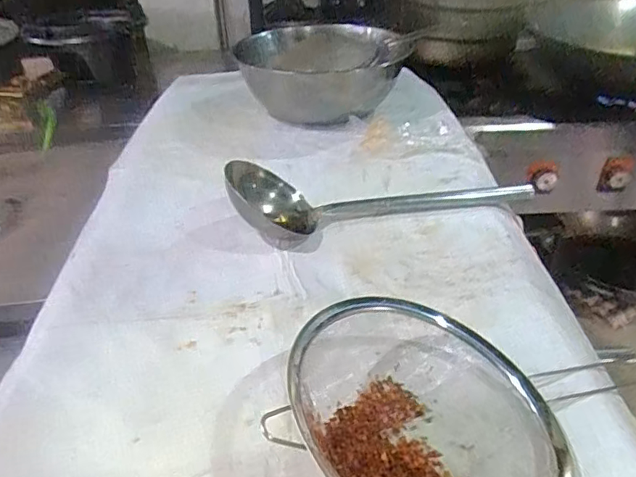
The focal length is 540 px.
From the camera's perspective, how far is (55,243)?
0.810 m

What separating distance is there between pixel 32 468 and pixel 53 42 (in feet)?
4.291

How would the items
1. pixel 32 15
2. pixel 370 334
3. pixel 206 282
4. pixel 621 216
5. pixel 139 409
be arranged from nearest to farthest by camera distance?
pixel 139 409, pixel 370 334, pixel 206 282, pixel 32 15, pixel 621 216

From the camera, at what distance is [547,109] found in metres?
1.509

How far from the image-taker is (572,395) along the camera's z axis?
0.461 m

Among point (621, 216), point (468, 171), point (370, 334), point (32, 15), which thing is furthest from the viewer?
point (621, 216)

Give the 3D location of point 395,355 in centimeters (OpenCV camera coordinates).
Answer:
(7.2, 10.8, 49.7)

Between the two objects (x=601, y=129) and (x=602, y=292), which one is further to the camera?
(x=602, y=292)

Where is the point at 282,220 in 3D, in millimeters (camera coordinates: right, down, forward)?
(-46, -24, 691)

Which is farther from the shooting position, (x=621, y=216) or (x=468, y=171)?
(x=621, y=216)

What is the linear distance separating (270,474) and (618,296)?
1.781 metres

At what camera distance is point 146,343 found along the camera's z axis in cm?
52.4

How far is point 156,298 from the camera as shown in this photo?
577mm

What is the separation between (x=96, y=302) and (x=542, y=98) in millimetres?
1384

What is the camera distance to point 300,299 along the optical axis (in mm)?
568

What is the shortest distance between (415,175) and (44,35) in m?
1.132

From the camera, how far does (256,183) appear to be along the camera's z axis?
66.5cm

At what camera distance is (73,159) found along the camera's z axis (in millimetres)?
1007

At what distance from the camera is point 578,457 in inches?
16.17

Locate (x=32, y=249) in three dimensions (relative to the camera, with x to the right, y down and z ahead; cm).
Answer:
(-43.8, 1.6, 82.5)

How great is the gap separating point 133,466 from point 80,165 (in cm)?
73.5

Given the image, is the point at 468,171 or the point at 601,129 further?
the point at 601,129

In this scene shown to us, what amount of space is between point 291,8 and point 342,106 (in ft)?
1.550
